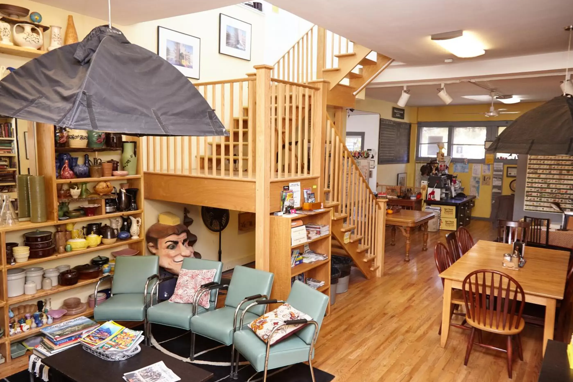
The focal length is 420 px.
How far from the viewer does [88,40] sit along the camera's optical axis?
5.30 ft

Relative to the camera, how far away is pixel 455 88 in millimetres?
7756

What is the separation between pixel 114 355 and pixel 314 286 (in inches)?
93.6

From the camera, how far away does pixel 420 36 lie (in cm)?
441

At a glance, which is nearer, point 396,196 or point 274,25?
point 274,25

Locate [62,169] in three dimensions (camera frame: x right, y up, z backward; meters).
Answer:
(-2.13, 0.20, -3.95)

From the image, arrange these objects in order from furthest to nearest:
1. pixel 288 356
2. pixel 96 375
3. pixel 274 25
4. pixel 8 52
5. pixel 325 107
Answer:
1. pixel 274 25
2. pixel 325 107
3. pixel 8 52
4. pixel 288 356
5. pixel 96 375

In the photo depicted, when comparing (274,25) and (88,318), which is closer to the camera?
(88,318)

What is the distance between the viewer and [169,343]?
393cm

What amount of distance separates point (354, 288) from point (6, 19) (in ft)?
15.8

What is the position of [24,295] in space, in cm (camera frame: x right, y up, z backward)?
(-234, -93, -369)

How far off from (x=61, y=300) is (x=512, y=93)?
8605 millimetres

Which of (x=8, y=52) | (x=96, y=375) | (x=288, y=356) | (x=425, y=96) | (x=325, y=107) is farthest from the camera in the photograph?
(x=425, y=96)

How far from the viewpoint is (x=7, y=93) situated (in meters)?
1.62

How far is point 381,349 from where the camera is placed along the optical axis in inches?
155

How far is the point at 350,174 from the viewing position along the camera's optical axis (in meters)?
5.40

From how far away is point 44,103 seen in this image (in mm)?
1498

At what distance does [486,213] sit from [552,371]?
31.0ft

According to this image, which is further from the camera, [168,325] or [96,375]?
[168,325]

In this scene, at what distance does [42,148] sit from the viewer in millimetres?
3811

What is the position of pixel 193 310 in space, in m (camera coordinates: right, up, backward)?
(-0.82, -1.05, -3.65)

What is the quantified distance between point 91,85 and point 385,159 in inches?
361

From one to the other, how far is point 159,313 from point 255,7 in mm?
5008
